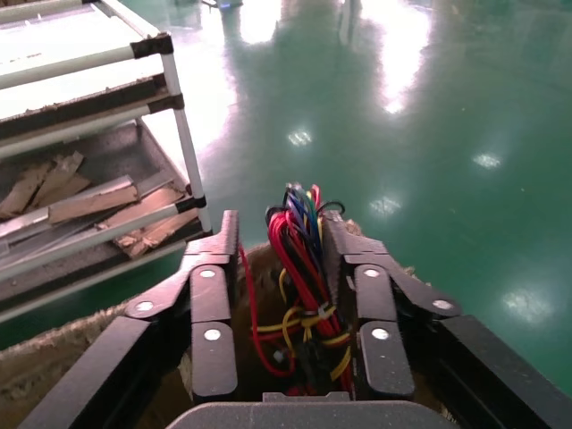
What's the depth of the surface at (252, 257) in this frame? I need it in m. Return JSON.
Answer:
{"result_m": 0.202}
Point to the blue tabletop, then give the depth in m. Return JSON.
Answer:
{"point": null, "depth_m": null}
